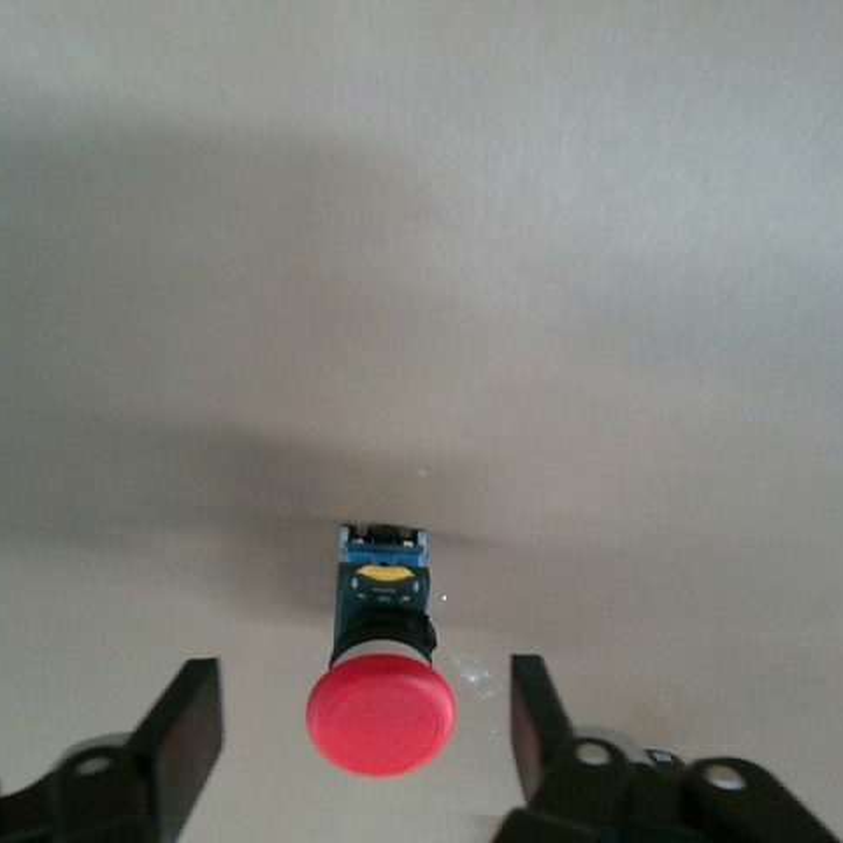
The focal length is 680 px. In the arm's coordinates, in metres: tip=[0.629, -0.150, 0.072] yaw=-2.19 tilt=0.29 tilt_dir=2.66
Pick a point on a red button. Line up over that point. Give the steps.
Red button: pixel (381, 710)
Where the gripper would land: (367, 660)
Gap right in the picture ≈ 0.003 m
Gap up in the picture ≈ -0.010 m
Picture right, in the arm's axes = (cos(yaw), sin(yaw)) = (cos(-2.19), sin(-2.19)) = (-0.580, -0.814)
Picture up, in the arm's axes = (-sin(yaw), cos(yaw)) = (0.814, -0.580)
Move = gap right · picture right + gap up · picture up = 0.003 · (-0.580, -0.814) + (-0.010) · (0.814, -0.580) = (-0.010, 0.003) m
Target = tip + move = (0.629, -0.150) + (-0.010, 0.003) = (0.619, -0.147) m
Length of the move = √((-0.010)² + 0.003²) = 0.010 m
Lined up to begin with (within 0.02 m)? 0.010 < 0.02, so yes
